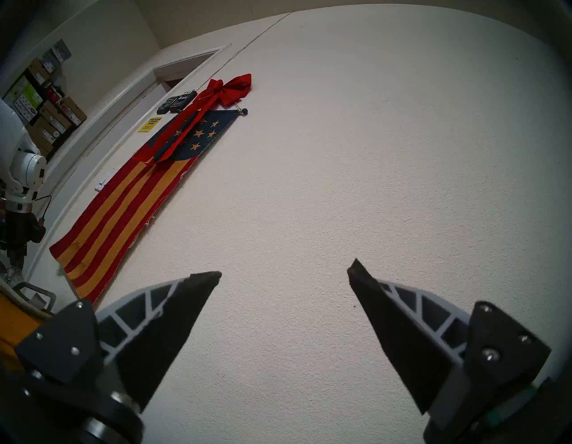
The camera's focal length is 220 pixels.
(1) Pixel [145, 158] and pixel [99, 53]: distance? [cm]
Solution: 206.1 centimetres
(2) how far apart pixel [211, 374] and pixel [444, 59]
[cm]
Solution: 108.7 centimetres
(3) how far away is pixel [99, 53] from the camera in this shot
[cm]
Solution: 156.1 centimetres
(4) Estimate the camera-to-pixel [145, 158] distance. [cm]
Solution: 69.9 centimetres
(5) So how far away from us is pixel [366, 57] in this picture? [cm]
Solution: 72.8 centimetres
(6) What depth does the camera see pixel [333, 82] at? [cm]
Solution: 67.9 centimetres
